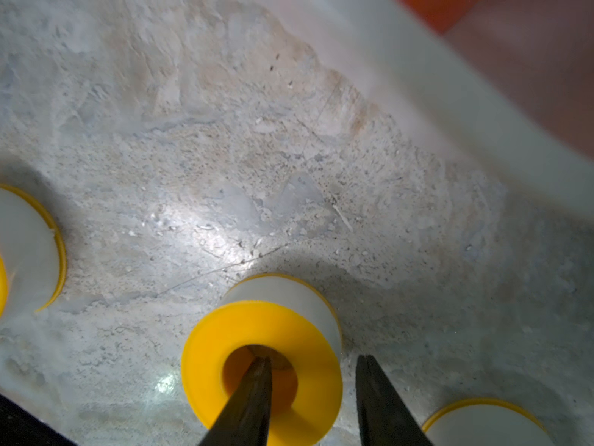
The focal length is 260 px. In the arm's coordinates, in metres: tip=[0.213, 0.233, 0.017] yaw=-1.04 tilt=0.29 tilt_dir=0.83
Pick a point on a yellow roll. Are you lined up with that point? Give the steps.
Yellow roll: pixel (274, 318)
Going straight down, the gripper lands at: (309, 371)
Error right in the picture ≈ -0.010 m
Error up in the picture ≈ 0.024 m
Picture right, in the arm's axes = (cos(yaw), sin(yaw)) = (cos(-1.04), sin(-1.04)) = (0.506, -0.862)
Picture up, in the arm's axes = (-sin(yaw), cos(yaw)) = (0.862, 0.506)
Move = error right · picture right + error up · picture up = -0.010 · (0.506, -0.862) + 0.024 · (0.862, 0.506) = (0.016, 0.021) m
New position = tip + move = (0.213, 0.233) + (0.016, 0.021) = (0.229, 0.254) m
Distance to move = √(0.016² + 0.021²) = 0.026 m
Lined up (within 0.02 m)? 0.026 ≥ 0.02, so no
